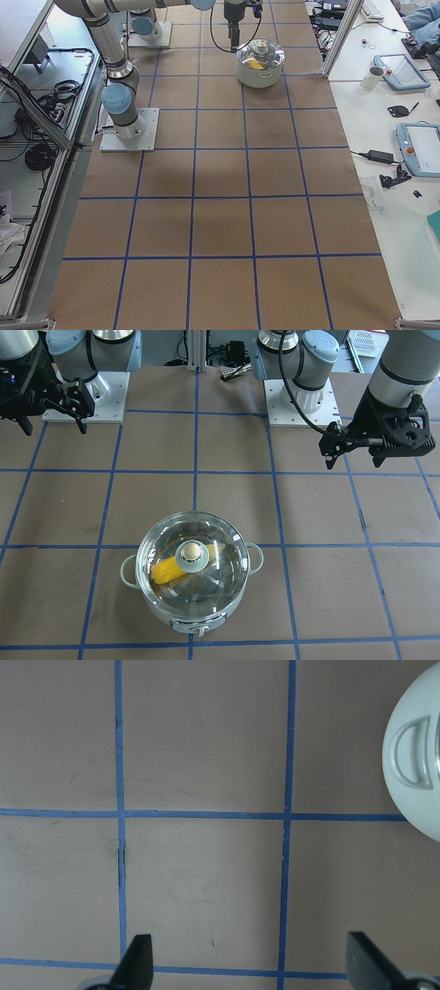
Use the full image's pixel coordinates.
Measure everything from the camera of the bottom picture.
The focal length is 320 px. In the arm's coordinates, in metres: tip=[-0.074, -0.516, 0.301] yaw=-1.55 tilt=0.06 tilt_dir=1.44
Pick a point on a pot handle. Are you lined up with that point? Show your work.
Pot handle: pixel (412, 759)
Where the gripper would land: (243, 846)
Gap right in the image ≈ 0.171 m
Gap up in the image ≈ 0.107 m
Image right, in the arm's axes = (cos(yaw), sin(yaw)) = (cos(-1.55), sin(-1.55)) = (0.021, -1.000)
Image up, in the arm's axes = (-sin(yaw), cos(yaw)) = (1.000, 0.021)
Move = gap right × image right + gap up × image up = 0.171 × (0.021, -1.000) + 0.107 × (1.000, 0.021) = (0.111, -0.169) m
Goal = tip + move = (-0.074, -0.516) + (0.111, -0.169) = (0.037, -0.685) m
Distance to move = √(0.111² + (-0.169)²) = 0.202 m
Lined up (within 0.02 m)? 0.202 ≥ 0.02, so no
